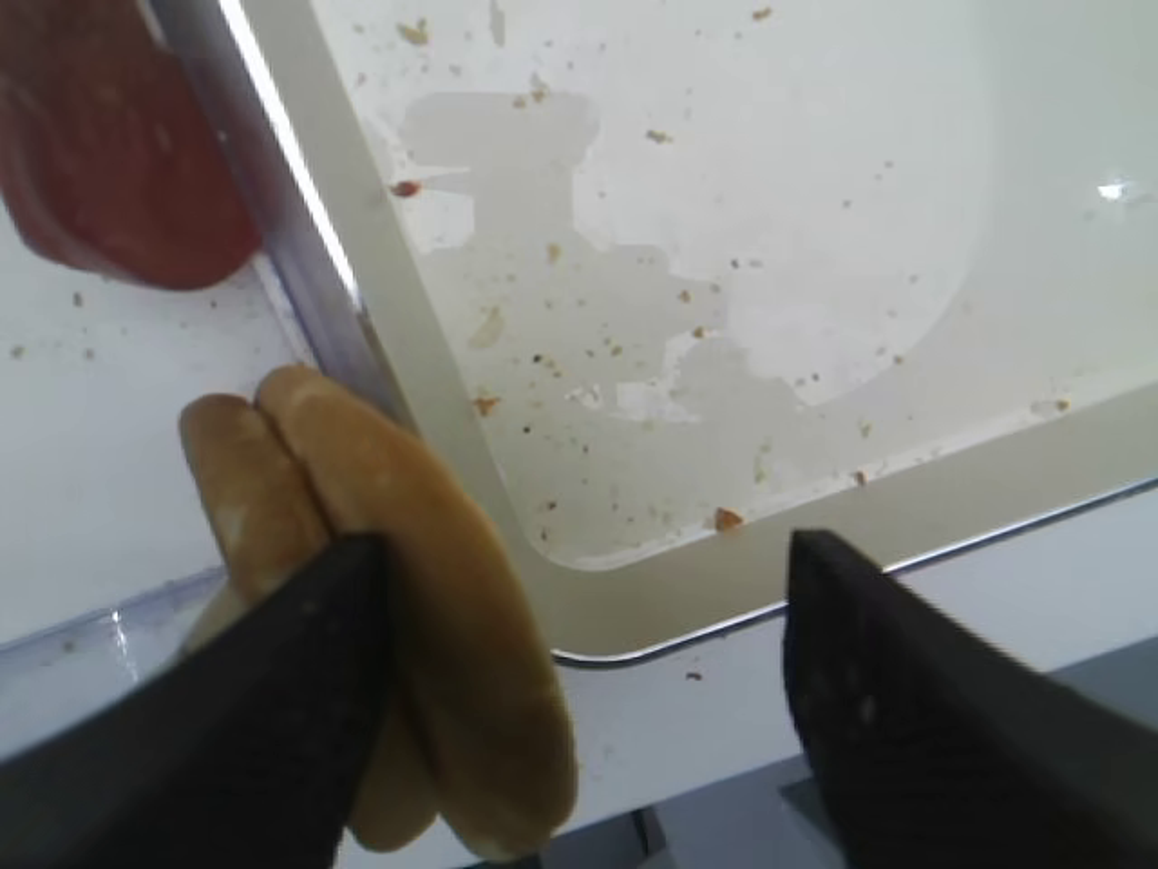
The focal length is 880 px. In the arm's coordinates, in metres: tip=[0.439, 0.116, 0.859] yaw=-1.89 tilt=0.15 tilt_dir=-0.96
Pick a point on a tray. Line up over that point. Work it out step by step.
Tray: pixel (798, 263)
Going straight down, the gripper lands at: (549, 426)
Gap right in the image ≈ 0.054 m
Gap up in the image ≈ 0.036 m
Image right, in the arm's axes = (cos(yaw), sin(yaw)) = (cos(-1.89), sin(-1.89)) = (-0.314, -0.949)
Image up, in the arm's axes = (-sin(yaw), cos(yaw)) = (0.949, -0.314)
Move = gap right · image right + gap up · image up = 0.054 · (-0.314, -0.949) + 0.036 · (0.949, -0.314) = (0.017, -0.063) m
Goal = tip + move = (0.439, 0.116) + (0.017, -0.063) = (0.456, 0.053) m
Distance to move = √(0.017² + (-0.063)²) = 0.065 m
Lined up before moving (within 0.02 m)? 0.065 ≥ 0.02, so no
